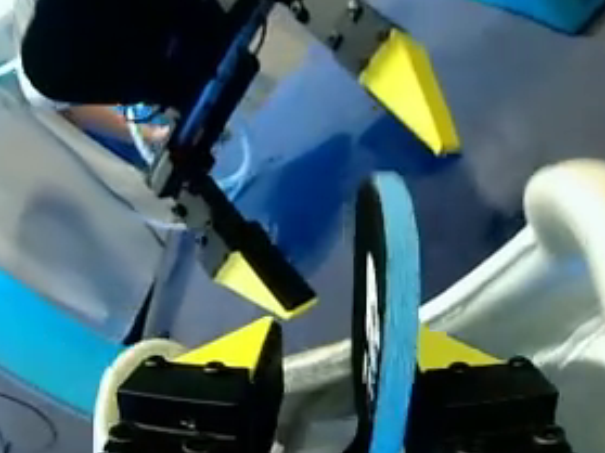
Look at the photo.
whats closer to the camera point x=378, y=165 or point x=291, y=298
point x=291, y=298
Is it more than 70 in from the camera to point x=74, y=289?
no
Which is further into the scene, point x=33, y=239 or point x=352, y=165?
point x=33, y=239
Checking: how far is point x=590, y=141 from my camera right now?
roughly 8.2 in
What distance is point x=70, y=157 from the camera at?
roughly 27.9 in
